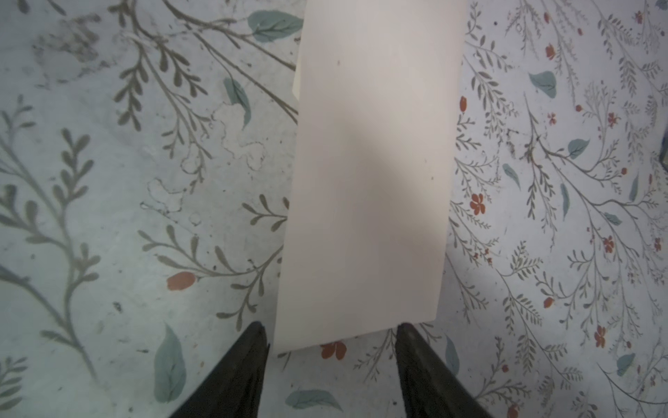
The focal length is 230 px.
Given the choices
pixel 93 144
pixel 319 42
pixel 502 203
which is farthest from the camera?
pixel 502 203

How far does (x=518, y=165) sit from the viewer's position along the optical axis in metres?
0.171

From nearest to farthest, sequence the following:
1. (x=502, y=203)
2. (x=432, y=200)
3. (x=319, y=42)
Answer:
(x=319, y=42) < (x=432, y=200) < (x=502, y=203)

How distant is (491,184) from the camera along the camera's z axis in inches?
6.38

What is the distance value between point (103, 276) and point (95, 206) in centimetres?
2.6

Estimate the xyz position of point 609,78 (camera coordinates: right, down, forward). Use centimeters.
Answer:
(25.3, -10.7, 21.3)

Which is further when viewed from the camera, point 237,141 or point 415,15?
point 415,15

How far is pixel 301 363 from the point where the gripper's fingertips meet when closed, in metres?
0.036

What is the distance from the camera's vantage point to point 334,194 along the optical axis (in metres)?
0.122

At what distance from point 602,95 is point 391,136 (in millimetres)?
228

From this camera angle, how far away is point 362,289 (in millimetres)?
128

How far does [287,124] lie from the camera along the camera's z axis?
0.380ft

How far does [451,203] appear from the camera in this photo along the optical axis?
0.492 ft

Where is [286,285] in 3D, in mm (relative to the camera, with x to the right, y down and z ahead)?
(-22, 37, 114)

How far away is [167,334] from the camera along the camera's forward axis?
9.8 centimetres

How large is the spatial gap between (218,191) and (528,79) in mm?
227

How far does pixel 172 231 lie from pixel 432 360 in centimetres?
10.8

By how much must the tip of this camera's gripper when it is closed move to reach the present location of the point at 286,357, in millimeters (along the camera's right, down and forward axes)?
(-22, 20, 20)

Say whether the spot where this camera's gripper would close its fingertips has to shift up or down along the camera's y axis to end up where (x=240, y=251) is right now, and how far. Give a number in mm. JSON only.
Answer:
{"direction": "up", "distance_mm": 30}

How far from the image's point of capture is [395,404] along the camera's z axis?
134 mm

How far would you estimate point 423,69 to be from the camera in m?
0.142

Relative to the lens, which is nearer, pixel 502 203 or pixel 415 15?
pixel 415 15

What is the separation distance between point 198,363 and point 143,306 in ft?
0.107

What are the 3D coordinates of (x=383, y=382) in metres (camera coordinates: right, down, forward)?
(0.029, 0.095, 0.132)

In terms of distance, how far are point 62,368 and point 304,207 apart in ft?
0.353

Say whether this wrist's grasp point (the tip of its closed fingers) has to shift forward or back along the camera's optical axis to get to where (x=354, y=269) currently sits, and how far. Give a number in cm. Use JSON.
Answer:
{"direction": "forward", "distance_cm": 3.2}

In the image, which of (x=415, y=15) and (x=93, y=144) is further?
(x=415, y=15)
